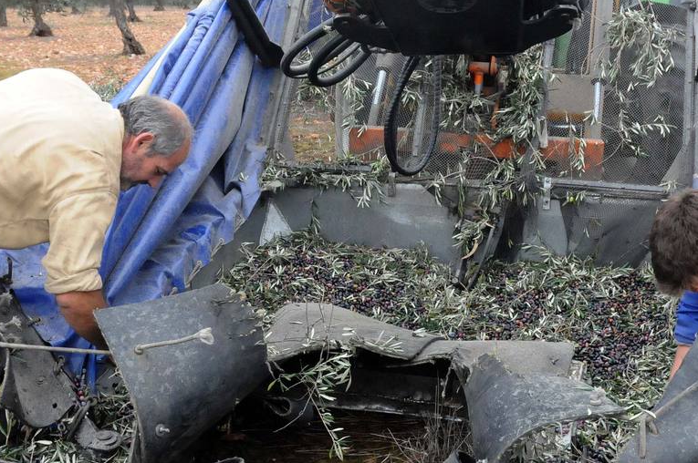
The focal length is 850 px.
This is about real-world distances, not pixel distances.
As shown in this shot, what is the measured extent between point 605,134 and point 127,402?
282cm

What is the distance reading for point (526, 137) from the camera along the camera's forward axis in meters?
4.43

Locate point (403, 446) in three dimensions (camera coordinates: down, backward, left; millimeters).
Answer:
(954, -3731, -244)

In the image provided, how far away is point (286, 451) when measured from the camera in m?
3.80

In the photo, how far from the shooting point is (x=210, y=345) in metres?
2.76

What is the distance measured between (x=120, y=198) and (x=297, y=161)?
130 centimetres

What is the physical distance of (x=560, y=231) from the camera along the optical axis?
4.45 metres

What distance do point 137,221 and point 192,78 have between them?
0.79m

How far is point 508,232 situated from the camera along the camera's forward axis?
4.51 m

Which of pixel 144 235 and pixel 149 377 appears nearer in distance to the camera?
pixel 149 377

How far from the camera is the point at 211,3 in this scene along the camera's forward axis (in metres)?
4.31

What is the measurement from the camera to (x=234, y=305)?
2.91m

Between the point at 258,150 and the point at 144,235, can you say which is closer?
the point at 144,235

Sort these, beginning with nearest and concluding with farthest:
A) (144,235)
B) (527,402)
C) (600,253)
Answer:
(527,402) < (144,235) < (600,253)

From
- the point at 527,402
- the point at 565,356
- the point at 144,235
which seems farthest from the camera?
the point at 144,235

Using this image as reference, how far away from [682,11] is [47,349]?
3.63 metres

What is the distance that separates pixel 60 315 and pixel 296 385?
962 mm

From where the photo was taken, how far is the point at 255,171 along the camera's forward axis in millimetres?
4415

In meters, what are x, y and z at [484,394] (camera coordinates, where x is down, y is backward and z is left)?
(0.51, -2.62, -0.42)

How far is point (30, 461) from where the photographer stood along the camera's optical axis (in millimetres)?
3030

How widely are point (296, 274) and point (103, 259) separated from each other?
1.00m

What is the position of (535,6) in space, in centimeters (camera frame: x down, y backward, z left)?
(-82, -309, -68)

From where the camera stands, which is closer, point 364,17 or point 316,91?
point 364,17
